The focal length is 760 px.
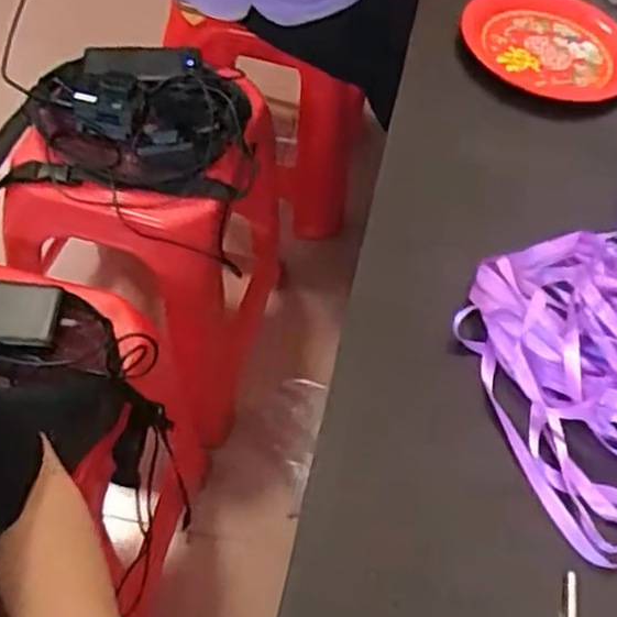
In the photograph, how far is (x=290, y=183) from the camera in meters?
1.558

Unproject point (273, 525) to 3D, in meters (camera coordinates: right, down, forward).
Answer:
(-0.055, 0.343, 1.234)

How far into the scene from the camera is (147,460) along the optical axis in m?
0.831

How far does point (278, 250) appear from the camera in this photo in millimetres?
1450

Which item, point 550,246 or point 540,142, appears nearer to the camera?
point 550,246

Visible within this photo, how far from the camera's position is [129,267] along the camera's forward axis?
1530mm

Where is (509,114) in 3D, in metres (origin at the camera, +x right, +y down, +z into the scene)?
(0.179, -0.172, 0.663)

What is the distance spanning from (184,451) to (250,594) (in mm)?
260

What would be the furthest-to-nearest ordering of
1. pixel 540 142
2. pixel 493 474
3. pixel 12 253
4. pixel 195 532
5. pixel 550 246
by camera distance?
1. pixel 195 532
2. pixel 12 253
3. pixel 540 142
4. pixel 550 246
5. pixel 493 474

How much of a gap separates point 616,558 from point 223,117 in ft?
2.360

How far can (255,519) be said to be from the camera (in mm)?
1234

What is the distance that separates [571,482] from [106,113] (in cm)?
75.4

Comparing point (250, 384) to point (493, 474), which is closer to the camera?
point (493, 474)

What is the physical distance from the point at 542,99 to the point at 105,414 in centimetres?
50.4

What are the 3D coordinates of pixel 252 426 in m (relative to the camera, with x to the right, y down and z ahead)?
(-0.089, 0.188, 1.242)

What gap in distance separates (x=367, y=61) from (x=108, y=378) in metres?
0.606

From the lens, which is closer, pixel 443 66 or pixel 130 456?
pixel 443 66

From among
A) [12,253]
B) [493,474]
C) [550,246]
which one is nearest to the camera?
[493,474]

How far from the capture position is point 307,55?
1.163 meters

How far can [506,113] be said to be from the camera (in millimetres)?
663

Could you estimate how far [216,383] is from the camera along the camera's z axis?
1.154 metres

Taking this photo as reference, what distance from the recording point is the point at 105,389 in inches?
30.20

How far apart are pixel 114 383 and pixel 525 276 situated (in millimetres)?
427
